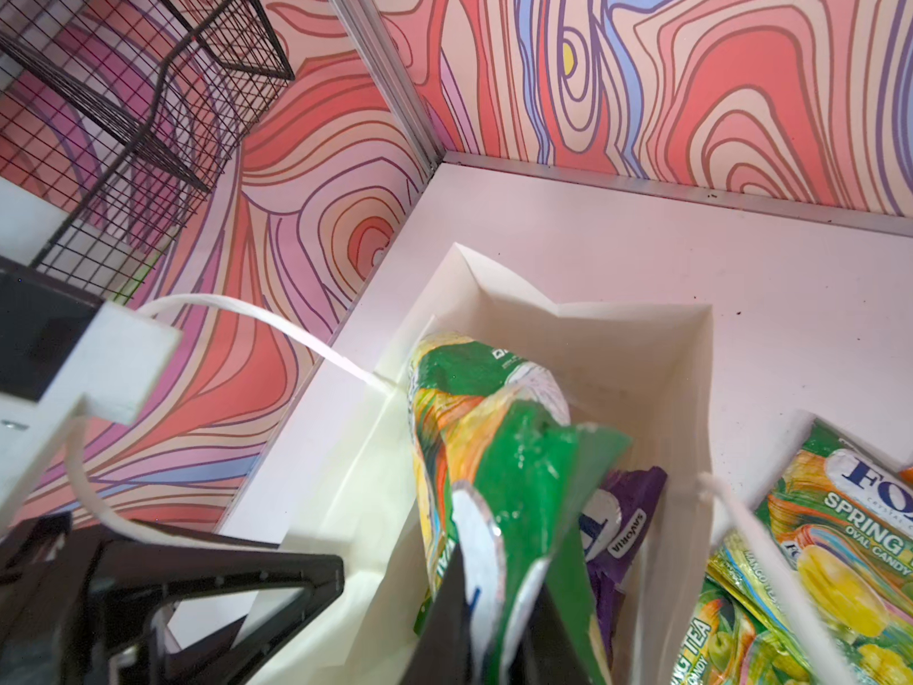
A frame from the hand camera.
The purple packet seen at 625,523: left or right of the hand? right
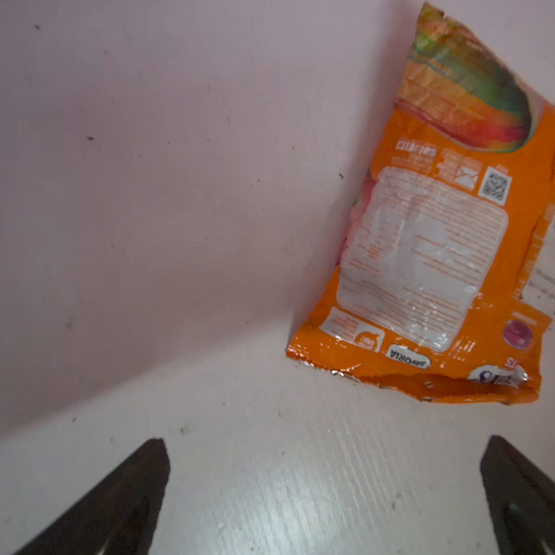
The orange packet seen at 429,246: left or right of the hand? right
